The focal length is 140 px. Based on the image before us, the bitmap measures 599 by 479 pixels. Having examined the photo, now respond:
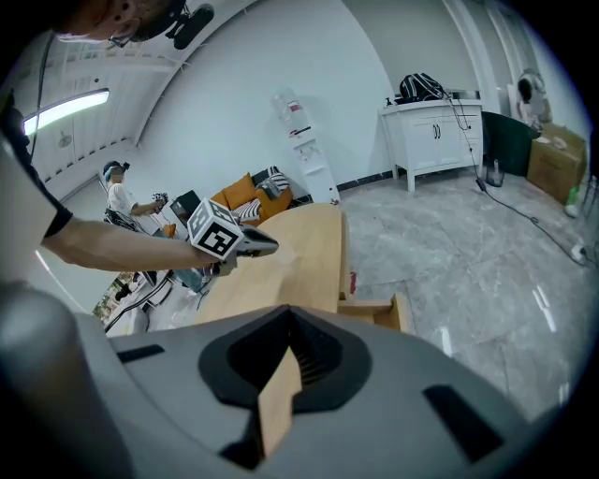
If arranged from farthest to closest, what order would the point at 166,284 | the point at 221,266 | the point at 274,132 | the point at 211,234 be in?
1. the point at 166,284
2. the point at 274,132
3. the point at 221,266
4. the point at 211,234

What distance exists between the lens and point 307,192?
1826 mm

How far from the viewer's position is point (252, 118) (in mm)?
1331

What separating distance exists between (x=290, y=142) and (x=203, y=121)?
1.352 metres

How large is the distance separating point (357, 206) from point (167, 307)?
2662 millimetres

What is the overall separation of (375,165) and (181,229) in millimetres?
3475

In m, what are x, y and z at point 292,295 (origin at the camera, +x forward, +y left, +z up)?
(0.339, -0.001, -0.140)

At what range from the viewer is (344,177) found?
159.4 centimetres

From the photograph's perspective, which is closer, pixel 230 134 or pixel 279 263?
pixel 279 263

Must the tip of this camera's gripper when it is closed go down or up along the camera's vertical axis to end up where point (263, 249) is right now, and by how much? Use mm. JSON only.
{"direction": "up", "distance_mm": 30}

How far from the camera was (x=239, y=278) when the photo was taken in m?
0.486

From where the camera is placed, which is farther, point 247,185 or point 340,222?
point 247,185

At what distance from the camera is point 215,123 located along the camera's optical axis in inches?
55.09

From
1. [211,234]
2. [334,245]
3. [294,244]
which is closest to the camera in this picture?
[211,234]

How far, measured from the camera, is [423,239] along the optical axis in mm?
704

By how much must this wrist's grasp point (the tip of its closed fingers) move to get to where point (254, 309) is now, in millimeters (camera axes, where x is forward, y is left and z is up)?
(244, 95, -135)

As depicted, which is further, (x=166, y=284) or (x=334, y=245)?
(x=166, y=284)

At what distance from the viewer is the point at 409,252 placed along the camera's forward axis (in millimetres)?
701

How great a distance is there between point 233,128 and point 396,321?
218.6cm

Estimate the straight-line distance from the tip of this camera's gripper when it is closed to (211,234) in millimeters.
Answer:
170

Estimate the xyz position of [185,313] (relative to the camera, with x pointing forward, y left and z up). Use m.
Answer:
(1.196, 1.132, -0.798)

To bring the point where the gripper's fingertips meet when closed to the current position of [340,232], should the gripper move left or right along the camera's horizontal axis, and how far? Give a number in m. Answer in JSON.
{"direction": "right", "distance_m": 0.162}

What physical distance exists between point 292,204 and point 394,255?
1.449 meters

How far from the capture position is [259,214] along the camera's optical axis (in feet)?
4.670

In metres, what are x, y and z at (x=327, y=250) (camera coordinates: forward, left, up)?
(0.408, -0.103, -0.033)

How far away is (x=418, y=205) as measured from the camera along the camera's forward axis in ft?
3.012

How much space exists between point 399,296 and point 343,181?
5.475 ft
